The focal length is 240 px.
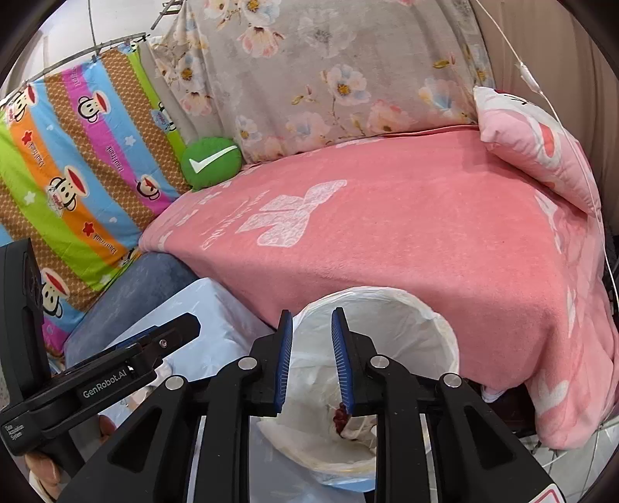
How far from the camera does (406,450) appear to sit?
43mm

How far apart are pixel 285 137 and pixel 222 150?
391 mm

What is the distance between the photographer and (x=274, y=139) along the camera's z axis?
1043mm

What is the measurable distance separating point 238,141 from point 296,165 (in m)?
0.53

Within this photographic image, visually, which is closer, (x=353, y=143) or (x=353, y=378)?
(x=353, y=378)

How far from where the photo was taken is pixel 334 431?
12.04 inches

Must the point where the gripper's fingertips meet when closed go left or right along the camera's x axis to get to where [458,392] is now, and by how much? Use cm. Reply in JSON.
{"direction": "right", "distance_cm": 4.7}

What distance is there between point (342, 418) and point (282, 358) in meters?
0.34

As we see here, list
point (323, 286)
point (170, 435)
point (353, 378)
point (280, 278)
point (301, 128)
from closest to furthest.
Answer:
point (170, 435)
point (353, 378)
point (323, 286)
point (280, 278)
point (301, 128)

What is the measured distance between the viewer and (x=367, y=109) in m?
0.73

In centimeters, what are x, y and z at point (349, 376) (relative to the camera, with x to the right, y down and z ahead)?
(1.4, 4.1, 7.8)

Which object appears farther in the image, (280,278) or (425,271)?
(280,278)

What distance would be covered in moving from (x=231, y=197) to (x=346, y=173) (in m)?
0.45

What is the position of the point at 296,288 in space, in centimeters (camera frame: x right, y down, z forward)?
(-2.6, 5.1, 43.4)

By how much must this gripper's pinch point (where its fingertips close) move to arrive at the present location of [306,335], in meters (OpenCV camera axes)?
(-0.007, 0.076, 0.218)

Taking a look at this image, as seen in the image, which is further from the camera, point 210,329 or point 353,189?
point 353,189

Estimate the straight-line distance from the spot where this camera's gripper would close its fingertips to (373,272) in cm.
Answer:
22.0

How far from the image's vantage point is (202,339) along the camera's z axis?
0.39 m

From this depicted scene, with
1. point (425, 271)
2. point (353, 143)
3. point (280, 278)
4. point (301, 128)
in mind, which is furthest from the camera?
point (301, 128)

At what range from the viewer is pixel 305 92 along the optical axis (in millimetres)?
772

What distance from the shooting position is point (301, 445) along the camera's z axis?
20.8 centimetres

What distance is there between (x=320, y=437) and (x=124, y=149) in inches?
52.54

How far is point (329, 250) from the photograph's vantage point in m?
0.40

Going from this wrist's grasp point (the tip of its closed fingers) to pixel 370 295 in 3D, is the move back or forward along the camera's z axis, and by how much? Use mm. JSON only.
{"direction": "forward", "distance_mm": 202}

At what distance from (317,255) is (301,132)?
2.536 ft

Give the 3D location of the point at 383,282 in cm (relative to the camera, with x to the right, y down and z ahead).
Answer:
(10.0, 3.1, 32.1)

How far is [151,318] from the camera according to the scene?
503 millimetres
